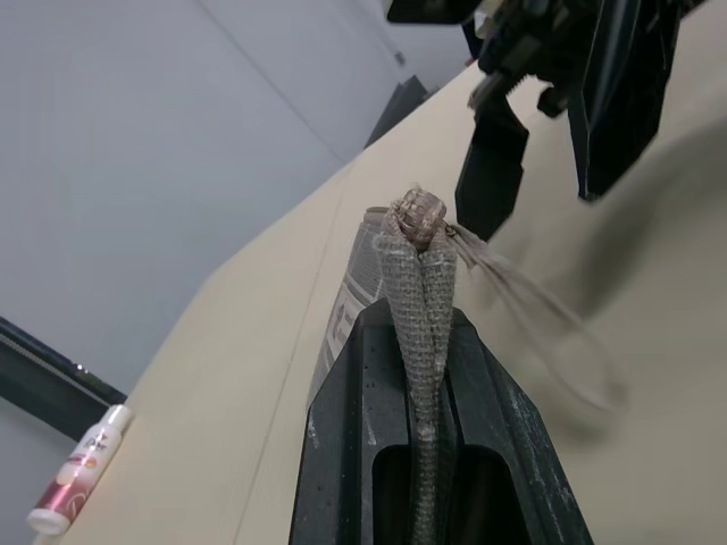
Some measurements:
- Measured from the camera, is pixel [475, 94] farther than pixel [372, 344]?
- yes
- Estimate depth: pixel [487, 223].
- Depth: 18.0 cm.
- Note to self: check how much farther pixel [481, 91] is from the camera than pixel [433, 206].
- It's 9.9 cm deeper.
- What's the range from the camera to pixel [109, 466]?
- Somewhere near 43.8 cm.
- If I'm looking through this camera, how far away is pixel [616, 161]?
- It's roughly 12.1 cm from the lens.
